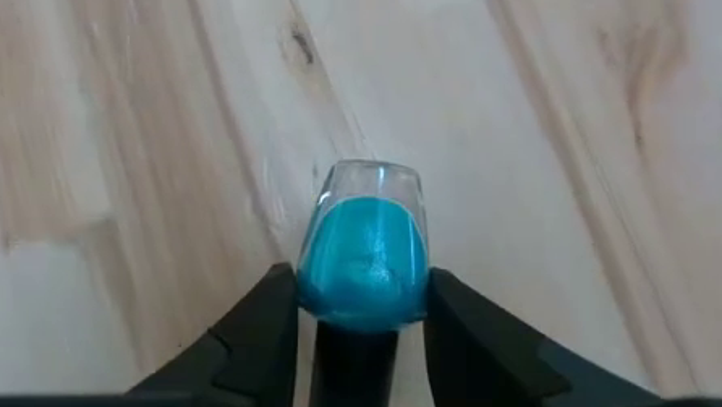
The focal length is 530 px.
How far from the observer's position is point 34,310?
0.391 ft

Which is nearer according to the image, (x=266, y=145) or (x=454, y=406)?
(x=454, y=406)

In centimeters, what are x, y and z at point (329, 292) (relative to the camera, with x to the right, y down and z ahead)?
(-0.6, 1.6, 9.1)

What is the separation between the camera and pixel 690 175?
0.499 ft

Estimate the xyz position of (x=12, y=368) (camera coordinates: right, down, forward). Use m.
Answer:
(-0.083, 0.039, 0.116)

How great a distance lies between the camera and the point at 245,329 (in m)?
0.074

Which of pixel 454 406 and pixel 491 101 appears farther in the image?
pixel 491 101

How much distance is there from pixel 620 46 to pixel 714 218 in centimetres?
5.4

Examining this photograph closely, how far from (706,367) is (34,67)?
19.1cm

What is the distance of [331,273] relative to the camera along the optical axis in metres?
0.092

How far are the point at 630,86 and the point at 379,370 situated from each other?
112mm

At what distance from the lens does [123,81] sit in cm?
13.3

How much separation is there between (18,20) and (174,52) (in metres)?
0.043

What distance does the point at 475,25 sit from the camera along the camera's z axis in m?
0.151

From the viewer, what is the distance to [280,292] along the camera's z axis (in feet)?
0.293

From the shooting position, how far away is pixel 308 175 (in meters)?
0.136

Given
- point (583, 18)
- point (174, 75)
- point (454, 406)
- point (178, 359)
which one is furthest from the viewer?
point (583, 18)

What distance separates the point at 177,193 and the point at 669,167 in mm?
133

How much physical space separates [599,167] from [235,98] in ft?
0.329

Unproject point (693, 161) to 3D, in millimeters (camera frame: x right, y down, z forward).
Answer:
(91, -12, 153)

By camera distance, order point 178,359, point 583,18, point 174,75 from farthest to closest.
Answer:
point 583,18, point 174,75, point 178,359

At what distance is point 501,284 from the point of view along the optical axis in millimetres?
138
